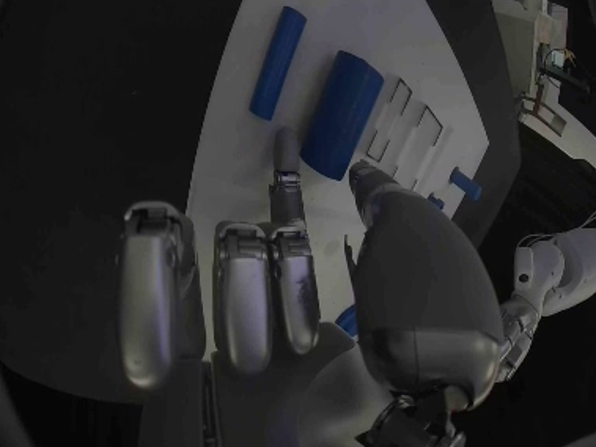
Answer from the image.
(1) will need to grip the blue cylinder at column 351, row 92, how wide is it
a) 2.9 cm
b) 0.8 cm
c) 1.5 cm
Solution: a
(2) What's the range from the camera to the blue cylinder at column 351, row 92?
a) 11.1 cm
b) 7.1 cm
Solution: a
